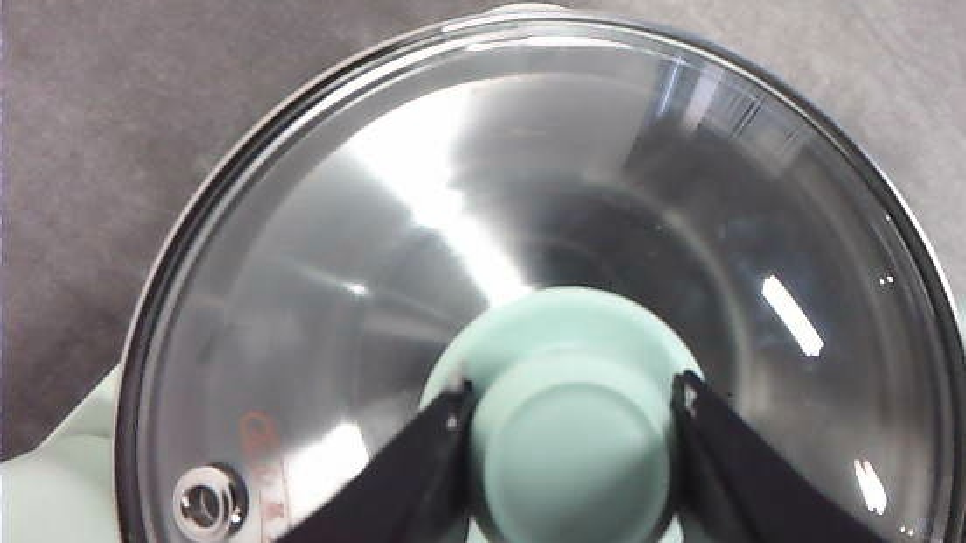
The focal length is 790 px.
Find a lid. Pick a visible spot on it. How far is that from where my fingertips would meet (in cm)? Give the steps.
Where the fingertips would meet: pixel (579, 402), depth: about 12.3 cm
Lid: pixel (496, 158), depth: about 16.2 cm
Ahead = object depth - fingertip depth = 16.2 - 12.3 = 3.9 cm
Right of the fingertips: about -1.7 cm
Down from the fingertips: about -4.0 cm
Total distance = sqrt(ahead^2 + right^2 + down^2) = sqrt(3.9^2 + (-1.7)^2 + (-4.0)^2) = 5.8 cm
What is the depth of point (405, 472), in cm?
9.2
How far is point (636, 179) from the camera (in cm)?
16.8
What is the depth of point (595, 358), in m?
0.110
